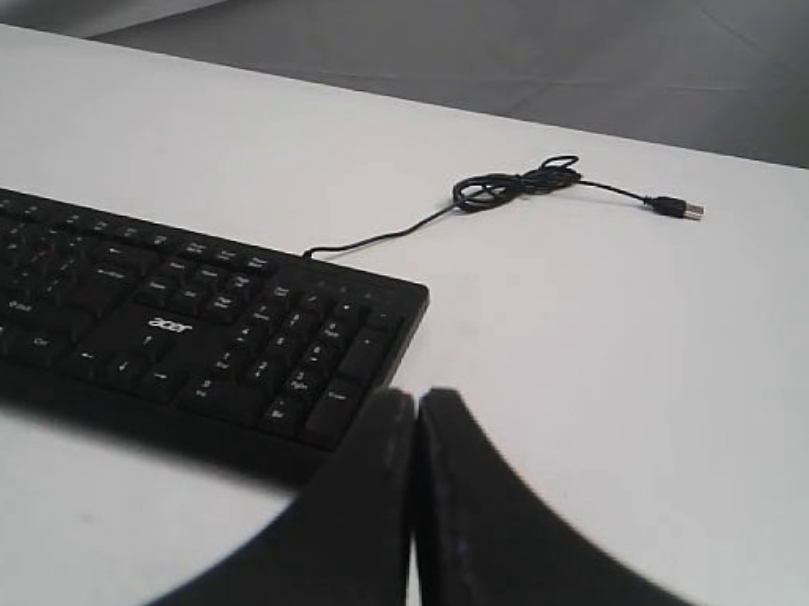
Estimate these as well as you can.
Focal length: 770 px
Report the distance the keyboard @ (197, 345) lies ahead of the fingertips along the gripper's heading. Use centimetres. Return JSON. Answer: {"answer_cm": 23.4}
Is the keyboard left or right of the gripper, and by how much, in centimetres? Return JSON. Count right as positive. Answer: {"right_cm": -9.8}
